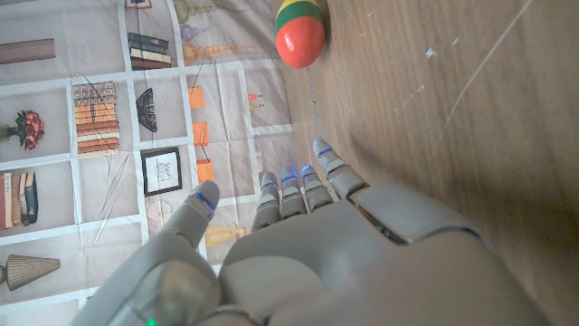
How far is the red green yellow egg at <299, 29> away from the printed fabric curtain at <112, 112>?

roughly 56.9cm

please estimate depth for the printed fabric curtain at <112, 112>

roughly 52.8cm

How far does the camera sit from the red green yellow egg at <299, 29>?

roughly 20.0cm

